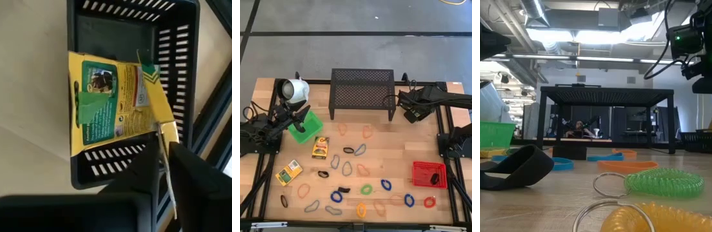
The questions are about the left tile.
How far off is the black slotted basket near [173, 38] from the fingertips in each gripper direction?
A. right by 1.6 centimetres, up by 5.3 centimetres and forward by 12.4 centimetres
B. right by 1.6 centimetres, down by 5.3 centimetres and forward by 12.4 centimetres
A
